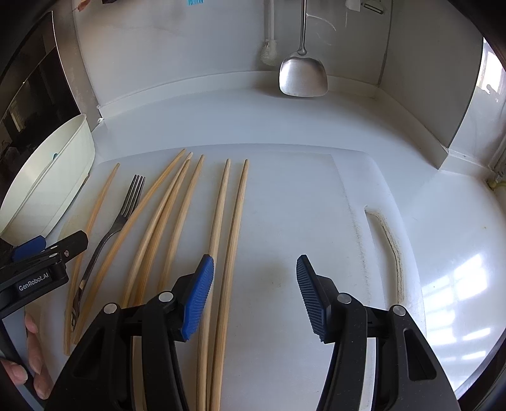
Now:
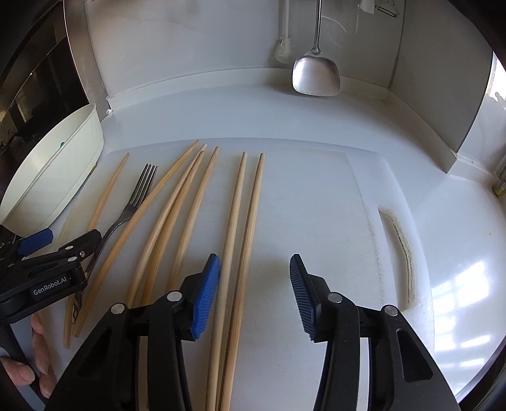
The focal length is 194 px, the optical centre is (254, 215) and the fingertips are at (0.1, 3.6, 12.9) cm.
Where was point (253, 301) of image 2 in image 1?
[239, 304]
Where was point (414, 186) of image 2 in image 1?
[403, 184]
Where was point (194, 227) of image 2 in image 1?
[181, 235]
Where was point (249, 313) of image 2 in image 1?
[236, 316]
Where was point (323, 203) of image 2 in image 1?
[308, 206]
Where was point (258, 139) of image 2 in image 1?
[244, 145]
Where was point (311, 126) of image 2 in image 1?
[297, 128]
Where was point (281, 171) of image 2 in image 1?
[265, 176]
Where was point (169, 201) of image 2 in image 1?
[157, 210]
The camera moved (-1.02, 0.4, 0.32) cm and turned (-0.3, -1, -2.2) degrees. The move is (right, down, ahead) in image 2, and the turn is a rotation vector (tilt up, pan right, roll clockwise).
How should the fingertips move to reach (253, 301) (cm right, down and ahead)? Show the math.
Same point in image 1: (239, 304)
Lens distortion: too large to triangulate
Estimated depth ≈ 11.6 cm
Right of the camera ≈ -0.1 cm
Down from the camera ≈ 5.5 cm
From the fingertips = (right, down, depth) − fingertips = (-0.1, 5.5, 11.6) − (0.1, 3.6, 12.9) = (-0.2, 1.9, -1.3) cm
Would closing now pinch that exact spot? maybe
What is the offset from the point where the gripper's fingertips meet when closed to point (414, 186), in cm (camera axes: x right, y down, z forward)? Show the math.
Same point in image 1: (403, 184)
Lens distortion: too large to triangulate
Estimated depth ≈ 18.4 cm
Right of the camera ≈ 20.4 cm
Down from the camera ≈ -3.7 cm
From the fingertips = (right, down, depth) − fingertips = (20.4, -3.7, 18.4) − (0.1, 3.6, 12.9) = (20.3, -7.3, 5.5) cm
Would closing now pinch that exact spot? no
